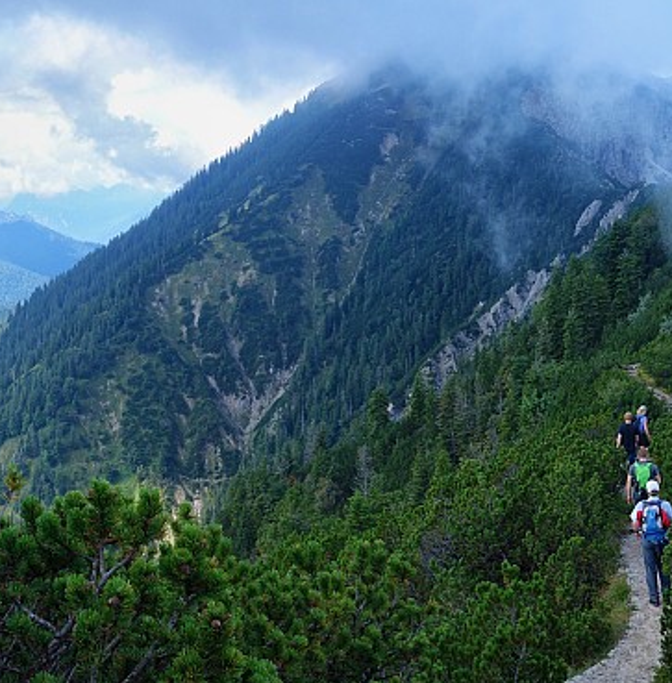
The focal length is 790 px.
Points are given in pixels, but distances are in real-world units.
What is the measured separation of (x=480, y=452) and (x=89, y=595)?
136 ft

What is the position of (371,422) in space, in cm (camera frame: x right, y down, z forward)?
(339, 772, 7371)

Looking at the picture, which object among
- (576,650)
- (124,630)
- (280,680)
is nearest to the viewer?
(124,630)

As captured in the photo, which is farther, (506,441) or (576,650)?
(506,441)

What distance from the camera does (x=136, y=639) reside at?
391 centimetres

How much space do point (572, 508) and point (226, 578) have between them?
14.3m

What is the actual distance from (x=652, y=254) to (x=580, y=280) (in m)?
6.81

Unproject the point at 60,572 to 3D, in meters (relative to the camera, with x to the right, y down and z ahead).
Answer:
(-1.53, 1.30, 4.46)

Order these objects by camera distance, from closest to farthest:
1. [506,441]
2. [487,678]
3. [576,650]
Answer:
[487,678] < [576,650] < [506,441]

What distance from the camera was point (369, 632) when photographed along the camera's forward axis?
6056 mm

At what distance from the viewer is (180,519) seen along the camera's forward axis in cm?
438

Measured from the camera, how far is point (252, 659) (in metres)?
4.43

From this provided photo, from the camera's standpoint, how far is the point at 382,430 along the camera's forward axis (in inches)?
2784

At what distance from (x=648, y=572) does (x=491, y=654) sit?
644 cm

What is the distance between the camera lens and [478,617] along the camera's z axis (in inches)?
415

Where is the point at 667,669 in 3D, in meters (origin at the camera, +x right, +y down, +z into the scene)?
(4.82, 4.77, 11.16)

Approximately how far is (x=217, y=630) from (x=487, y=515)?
47.9 feet

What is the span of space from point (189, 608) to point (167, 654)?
0.28 metres

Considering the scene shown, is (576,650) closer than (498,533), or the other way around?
(576,650)

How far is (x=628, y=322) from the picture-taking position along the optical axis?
164 feet

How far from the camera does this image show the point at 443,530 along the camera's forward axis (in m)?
18.0

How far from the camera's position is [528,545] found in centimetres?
1675

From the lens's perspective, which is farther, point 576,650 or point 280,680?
point 576,650
